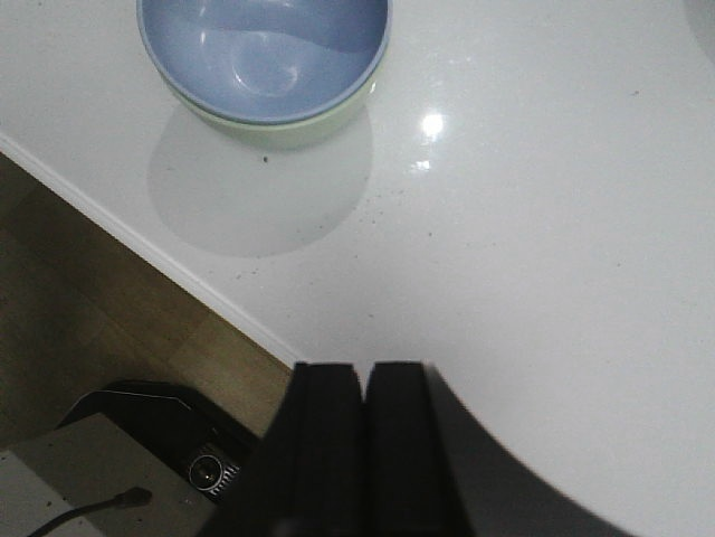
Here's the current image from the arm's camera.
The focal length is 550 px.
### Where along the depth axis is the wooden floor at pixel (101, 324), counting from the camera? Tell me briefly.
110.8 cm.

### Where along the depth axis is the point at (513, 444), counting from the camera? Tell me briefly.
29.1 cm.

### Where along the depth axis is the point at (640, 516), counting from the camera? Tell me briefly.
27.9 cm.

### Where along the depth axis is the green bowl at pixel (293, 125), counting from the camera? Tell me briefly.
29.0 cm.

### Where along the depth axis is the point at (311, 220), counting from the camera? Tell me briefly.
33.5 cm.

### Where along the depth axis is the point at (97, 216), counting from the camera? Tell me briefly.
33.9 cm.

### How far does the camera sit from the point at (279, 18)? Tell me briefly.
Looks like 36.0 cm.

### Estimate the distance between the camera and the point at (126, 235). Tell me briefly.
Around 33.4 cm.

